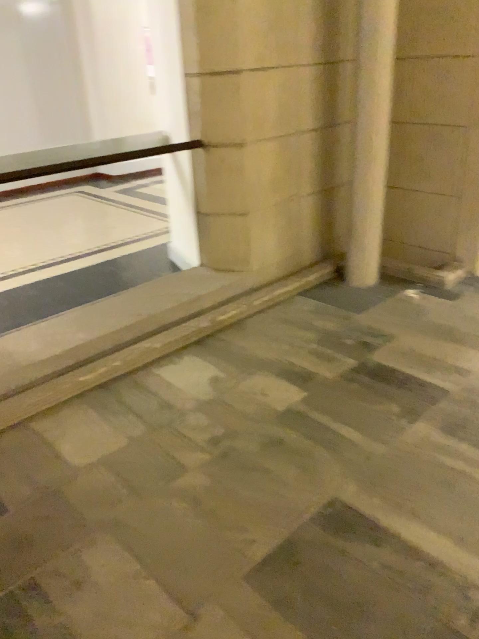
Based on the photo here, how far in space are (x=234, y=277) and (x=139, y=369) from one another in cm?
106

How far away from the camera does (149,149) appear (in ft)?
10.5

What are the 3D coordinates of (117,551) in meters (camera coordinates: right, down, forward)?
(-0.38, 0.75, 1.67)

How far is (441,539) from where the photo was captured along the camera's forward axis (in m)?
1.65

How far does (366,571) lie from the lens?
156cm

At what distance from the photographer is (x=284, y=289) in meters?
3.44

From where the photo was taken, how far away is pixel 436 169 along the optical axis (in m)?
3.47

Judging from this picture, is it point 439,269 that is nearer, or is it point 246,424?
point 246,424

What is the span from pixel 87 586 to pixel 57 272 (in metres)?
2.90

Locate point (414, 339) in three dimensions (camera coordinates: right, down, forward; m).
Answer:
(0.92, 0.14, 2.79)

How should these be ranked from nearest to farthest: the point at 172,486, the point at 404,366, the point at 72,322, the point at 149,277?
the point at 172,486 < the point at 404,366 < the point at 72,322 < the point at 149,277

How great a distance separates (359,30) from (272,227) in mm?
1329

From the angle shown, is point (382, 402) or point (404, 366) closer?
point (382, 402)

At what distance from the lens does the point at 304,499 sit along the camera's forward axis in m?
1.83

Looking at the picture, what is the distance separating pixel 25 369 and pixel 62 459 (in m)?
0.65

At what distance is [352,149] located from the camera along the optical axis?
11.8ft

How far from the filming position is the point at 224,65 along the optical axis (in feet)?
9.71

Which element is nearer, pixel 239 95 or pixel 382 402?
pixel 382 402

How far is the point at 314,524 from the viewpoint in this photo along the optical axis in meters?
1.73

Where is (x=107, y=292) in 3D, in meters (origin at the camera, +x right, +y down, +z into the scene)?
(-0.99, -0.15, 3.99)

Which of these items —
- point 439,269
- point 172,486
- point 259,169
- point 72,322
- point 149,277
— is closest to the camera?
point 172,486

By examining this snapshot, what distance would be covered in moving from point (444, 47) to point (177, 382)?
2.55m

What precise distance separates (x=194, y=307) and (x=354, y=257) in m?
1.09
